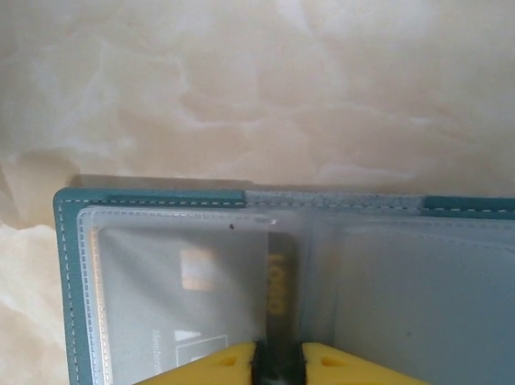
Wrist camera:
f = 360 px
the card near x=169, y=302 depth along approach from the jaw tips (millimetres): 10
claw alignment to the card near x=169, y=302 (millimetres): 30 to the left; 10 up
